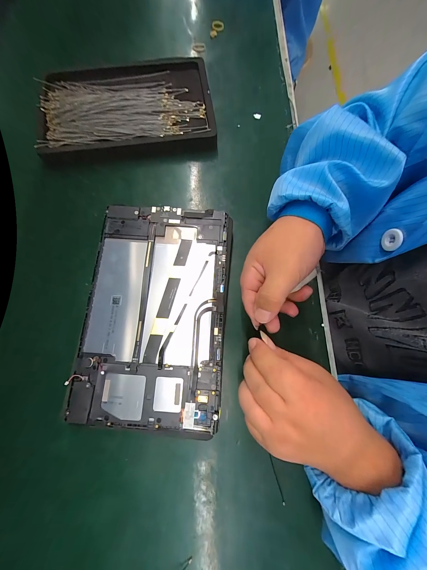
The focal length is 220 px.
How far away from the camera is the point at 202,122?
1.051 feet

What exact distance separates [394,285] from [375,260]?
0.095 feet

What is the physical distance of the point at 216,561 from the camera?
0.21 metres

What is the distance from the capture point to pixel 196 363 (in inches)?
8.92

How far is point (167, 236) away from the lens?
26.0 cm

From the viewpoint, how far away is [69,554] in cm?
20.9

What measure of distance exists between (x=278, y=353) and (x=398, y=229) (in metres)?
0.15

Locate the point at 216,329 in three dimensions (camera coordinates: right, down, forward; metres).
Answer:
(0.004, 0.048, 0.235)

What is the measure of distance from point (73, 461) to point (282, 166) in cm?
41.0

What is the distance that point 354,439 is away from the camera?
0.511 feet

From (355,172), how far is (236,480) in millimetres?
310

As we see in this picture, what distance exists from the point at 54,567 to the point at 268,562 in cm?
20.5

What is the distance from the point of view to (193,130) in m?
0.31

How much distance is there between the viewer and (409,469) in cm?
14.5

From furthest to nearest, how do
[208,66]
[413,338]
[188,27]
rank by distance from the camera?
[188,27]
[208,66]
[413,338]

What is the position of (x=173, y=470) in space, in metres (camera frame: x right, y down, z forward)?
(-0.041, 0.191, 0.224)

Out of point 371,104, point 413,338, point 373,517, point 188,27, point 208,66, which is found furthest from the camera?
point 188,27

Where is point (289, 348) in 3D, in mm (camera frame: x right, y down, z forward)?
(93, 78, 266)

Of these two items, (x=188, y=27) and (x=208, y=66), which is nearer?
(x=208, y=66)

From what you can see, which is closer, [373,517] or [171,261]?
[373,517]

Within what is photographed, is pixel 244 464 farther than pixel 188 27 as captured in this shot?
No

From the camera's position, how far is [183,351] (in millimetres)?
230

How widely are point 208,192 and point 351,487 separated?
0.33 m
